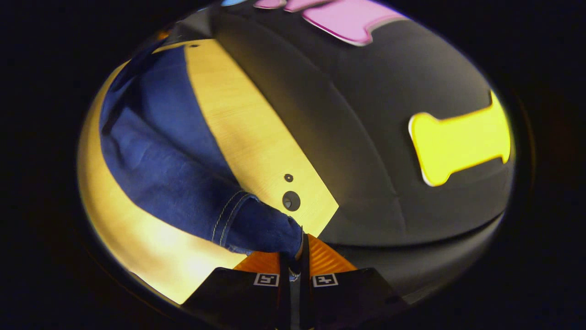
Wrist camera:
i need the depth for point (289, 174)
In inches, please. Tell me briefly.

The range from the camera to point (289, 174) is 15.2 in.

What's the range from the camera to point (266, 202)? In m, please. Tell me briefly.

Point (266, 202) lies at roughly 0.326 m from the camera.

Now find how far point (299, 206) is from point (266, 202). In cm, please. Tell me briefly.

The distance separating point (266, 202) and point (299, 206) is roughly 9.9 cm.

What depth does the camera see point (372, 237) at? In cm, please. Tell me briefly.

In this image, the depth of point (372, 237) is roughly 43.1 cm.

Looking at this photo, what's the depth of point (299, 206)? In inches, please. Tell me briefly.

Along the camera's viewing axis, point (299, 206) is 15.0 in out.

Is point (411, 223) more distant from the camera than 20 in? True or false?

False

